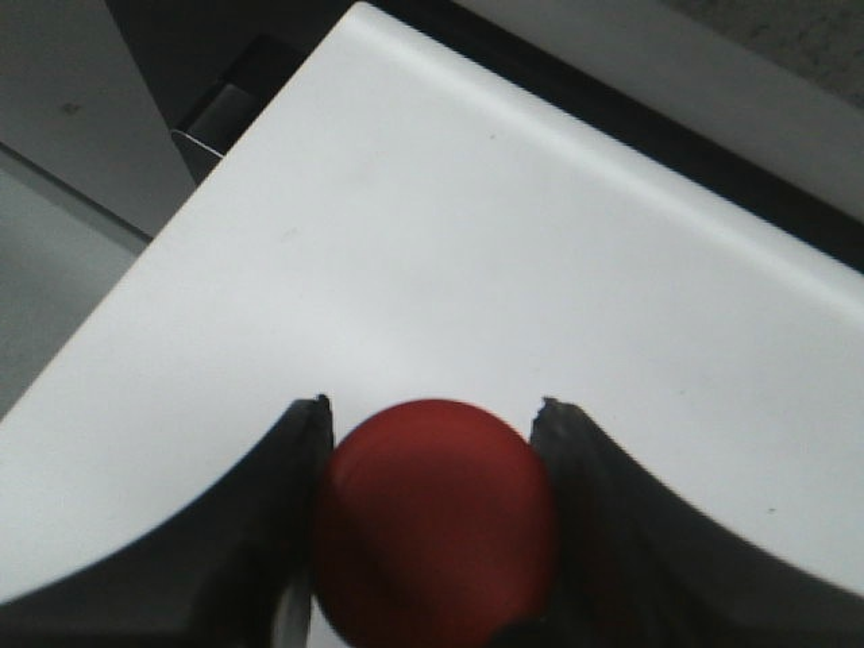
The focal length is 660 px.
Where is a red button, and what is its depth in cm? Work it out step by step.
Location: (436, 529)
Edges: (313, 523), (555, 523)
Size in the image = 555 - 313 = 242 px
Physical size ≈ 3.7 cm
Depth = focal length * physical size / size in the image = 660 * 3.7 / 242 = 10.1 cm
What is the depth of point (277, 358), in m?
0.19
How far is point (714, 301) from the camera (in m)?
0.21
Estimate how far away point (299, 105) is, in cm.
22.2
